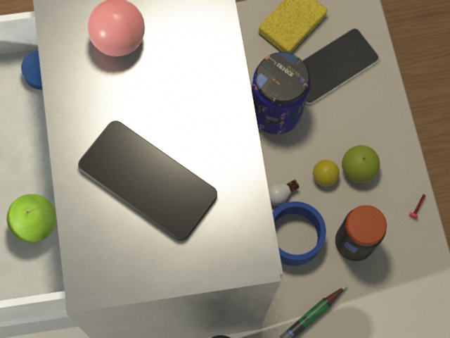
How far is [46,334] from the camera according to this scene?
1.456 m

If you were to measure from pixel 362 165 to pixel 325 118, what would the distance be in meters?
0.122

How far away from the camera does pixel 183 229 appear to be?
3.499 ft

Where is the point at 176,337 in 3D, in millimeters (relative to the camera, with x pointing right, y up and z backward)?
(-71, -248, -1401)

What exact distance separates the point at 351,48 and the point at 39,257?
2.216 ft

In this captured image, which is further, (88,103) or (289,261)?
(289,261)

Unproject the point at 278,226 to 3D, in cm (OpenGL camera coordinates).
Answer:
(8.5, -9.1, -151.3)

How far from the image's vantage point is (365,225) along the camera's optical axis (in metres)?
1.394

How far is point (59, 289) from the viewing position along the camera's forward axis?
3.890 ft

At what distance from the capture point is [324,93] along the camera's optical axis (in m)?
1.572

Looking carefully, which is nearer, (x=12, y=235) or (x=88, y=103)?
(x=88, y=103)

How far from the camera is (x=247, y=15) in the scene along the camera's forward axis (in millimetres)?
1619

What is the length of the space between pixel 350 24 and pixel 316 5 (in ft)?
0.233

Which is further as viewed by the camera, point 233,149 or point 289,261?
point 289,261

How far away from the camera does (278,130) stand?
1533mm

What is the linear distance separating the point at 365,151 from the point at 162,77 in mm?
479

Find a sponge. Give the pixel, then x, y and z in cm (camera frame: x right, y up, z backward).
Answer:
(292,24), at (11.2, 24.1, -158.3)

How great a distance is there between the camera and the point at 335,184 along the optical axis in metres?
1.535
